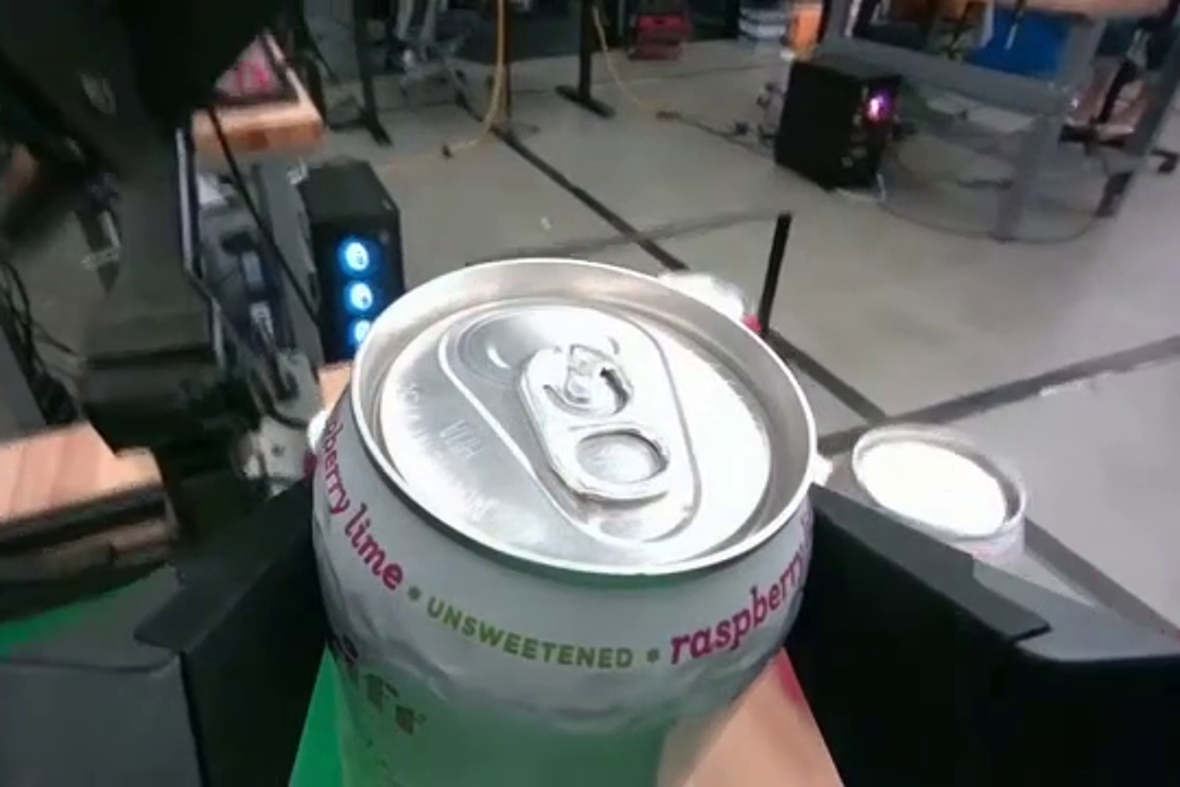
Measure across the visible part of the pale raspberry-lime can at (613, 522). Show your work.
Real size ≈ 5.9 cm
Edge pixels: (313, 522), (809, 522)
Size in the image = 809 - 313 = 496 px
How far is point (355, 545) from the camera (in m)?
0.08
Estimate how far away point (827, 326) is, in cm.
219.0
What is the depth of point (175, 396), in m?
0.37
